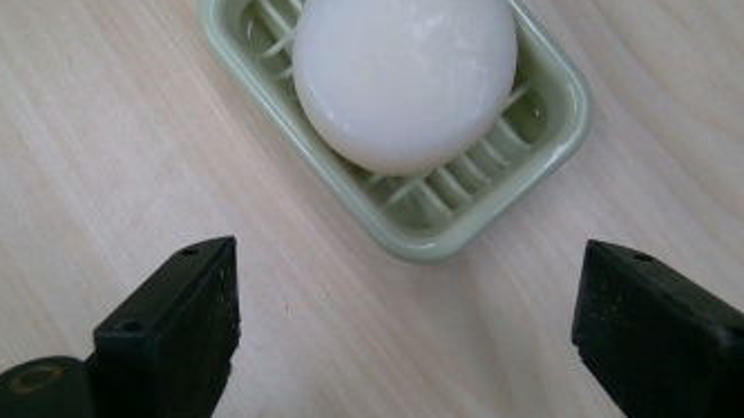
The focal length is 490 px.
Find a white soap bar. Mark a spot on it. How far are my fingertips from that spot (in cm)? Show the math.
Where the fingertips would meet: pixel (397, 258), depth ~ 11.2 cm
White soap bar: pixel (403, 36), depth ~ 13.3 cm
Forward = object depth - fingertip depth = 13.3 - 11.2 = 2.1 cm
Right of the fingertips ~ 0.3 cm
Down from the fingertips ~ -5.9 cm
Straight-line distance = sqrt(forward**2 + right**2 + down**2) = sqrt(2.1**2 + 0.3**2 + (-5.9)**2) = 6.3 cm
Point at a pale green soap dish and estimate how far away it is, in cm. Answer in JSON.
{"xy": [423, 213], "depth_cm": 17.4}
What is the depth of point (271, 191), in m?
0.19
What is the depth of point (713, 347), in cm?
6.4
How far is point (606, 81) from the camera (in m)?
0.18
